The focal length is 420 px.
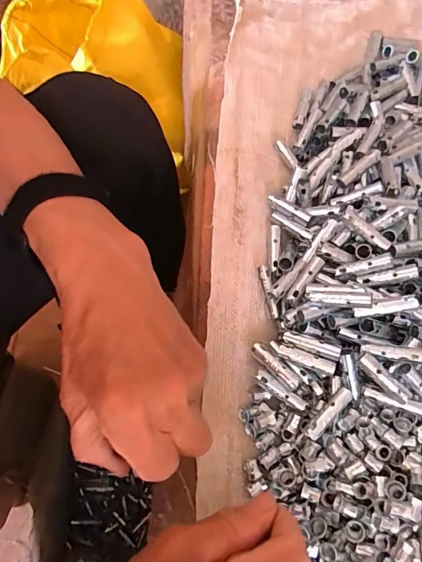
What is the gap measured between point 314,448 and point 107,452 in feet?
0.443

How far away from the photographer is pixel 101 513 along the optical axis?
613 mm

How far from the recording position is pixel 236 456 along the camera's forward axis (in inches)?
11.20

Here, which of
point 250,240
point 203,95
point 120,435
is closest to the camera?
point 120,435

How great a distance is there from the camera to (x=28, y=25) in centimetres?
60.2

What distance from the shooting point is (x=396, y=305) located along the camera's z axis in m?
0.276

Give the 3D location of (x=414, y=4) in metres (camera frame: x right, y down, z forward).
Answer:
(0.219, -0.298, 0.452)

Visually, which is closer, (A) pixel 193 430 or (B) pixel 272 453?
(A) pixel 193 430

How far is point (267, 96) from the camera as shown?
377 mm

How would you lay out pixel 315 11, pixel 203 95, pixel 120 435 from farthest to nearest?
pixel 315 11
pixel 203 95
pixel 120 435

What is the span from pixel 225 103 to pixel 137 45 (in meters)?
0.267

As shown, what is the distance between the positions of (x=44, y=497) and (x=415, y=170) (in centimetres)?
55.3

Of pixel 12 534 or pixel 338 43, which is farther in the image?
pixel 12 534

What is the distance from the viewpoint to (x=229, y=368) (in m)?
0.300

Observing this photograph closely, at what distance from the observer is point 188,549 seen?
0.205 meters

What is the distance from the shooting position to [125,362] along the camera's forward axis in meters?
0.212

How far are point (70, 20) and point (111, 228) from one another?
20.52 inches

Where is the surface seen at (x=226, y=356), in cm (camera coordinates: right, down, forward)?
(1.1, 5.5, 30.3)

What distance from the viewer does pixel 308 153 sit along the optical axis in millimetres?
377

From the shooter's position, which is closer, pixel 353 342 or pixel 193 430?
pixel 193 430

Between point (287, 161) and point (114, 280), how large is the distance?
20.6 centimetres

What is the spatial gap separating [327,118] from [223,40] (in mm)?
144

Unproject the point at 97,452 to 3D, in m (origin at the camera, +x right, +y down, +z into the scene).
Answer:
(-0.063, 0.097, 0.236)
